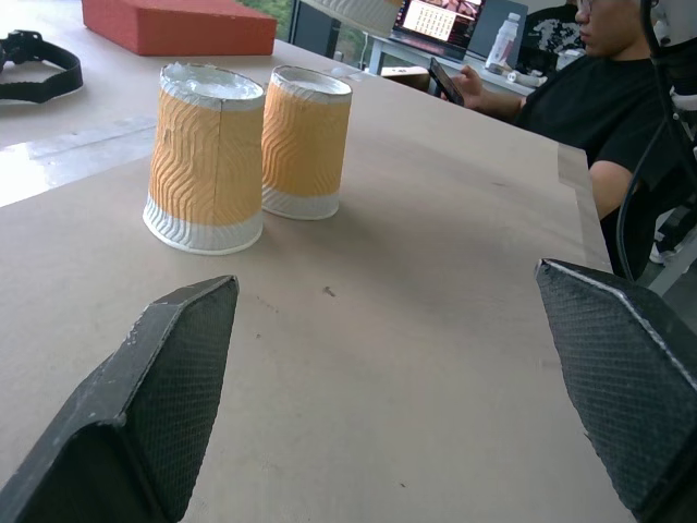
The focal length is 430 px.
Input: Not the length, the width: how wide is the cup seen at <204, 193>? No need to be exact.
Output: 6 cm.
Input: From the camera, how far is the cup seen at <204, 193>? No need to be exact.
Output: 23 cm.
